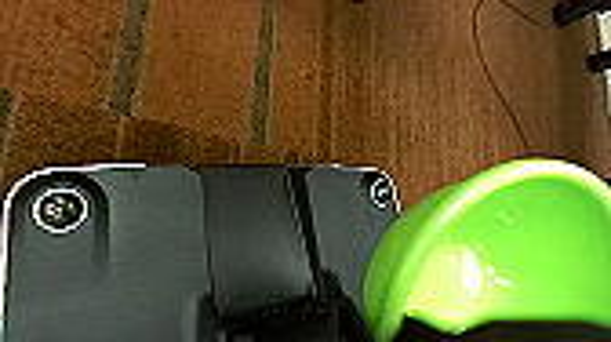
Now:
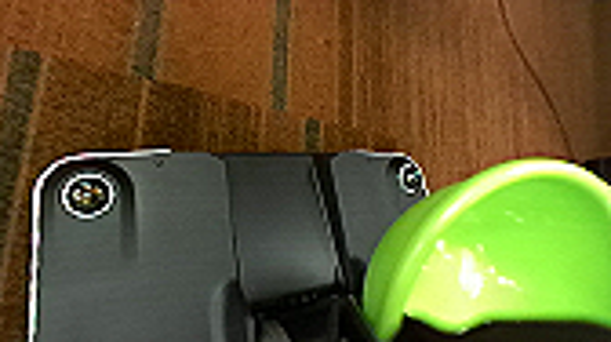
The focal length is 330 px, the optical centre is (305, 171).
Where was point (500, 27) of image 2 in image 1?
[474, 59]
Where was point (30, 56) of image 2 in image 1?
[0, 94]
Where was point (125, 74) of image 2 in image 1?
[101, 111]
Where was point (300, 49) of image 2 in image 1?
[281, 82]
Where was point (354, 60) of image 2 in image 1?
[335, 92]
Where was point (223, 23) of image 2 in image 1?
[205, 57]
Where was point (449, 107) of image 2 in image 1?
[424, 137]
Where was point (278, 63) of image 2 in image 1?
[259, 96]
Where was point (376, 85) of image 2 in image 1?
[355, 118]
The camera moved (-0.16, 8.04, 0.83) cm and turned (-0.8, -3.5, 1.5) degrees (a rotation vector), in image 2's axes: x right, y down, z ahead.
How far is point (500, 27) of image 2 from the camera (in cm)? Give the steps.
Same point in image 1: (474, 59)
Lens distortion: small
With the camera's turn undone = (474, 59) rotated by (0.8, 3.5, -1.5) degrees = (498, 45)
Shift in y = 45 - 27 = 18 px
Pixels from centre = 45 - 171 = -126 px
Depth = (focal length * move down - pixels from centre * move ahead) / shift = (330 * 8.04 - (-126) * 0.83) / 18 = (2653.2 - (-104.58)) / 18 = 2757.78 / 18 = 153.2 cm
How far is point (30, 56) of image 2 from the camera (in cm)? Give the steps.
Same point in image 1: (0, 94)
Lens distortion: small
With the camera's turn undone = (0, 94) rotated by (0.8, 3.5, -1.5) degrees = (33, 101)
Shift in y = 101 - 56 = 45 px
Pixels from centre = 101 - 171 = -70 px
Depth = (focal length * move down - pixels from centre * move ahead) / shift = (330 * 8.04 - (-70) * 0.83) / 45 = (2653.2 - (-58.1)) / 45 = 2711.3 / 45 = 60.3 cm
